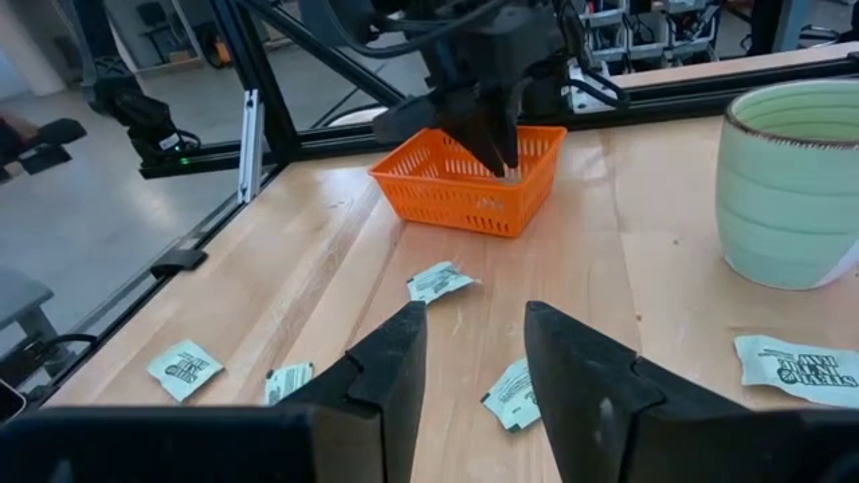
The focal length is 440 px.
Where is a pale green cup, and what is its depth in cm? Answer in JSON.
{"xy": [788, 149], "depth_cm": 20.9}
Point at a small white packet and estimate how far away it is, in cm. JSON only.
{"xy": [812, 370], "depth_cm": 21.8}
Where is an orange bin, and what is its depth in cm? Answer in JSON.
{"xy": [443, 192], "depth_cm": 36.7}
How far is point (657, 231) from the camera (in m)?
0.333
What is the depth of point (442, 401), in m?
0.251
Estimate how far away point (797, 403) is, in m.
0.208
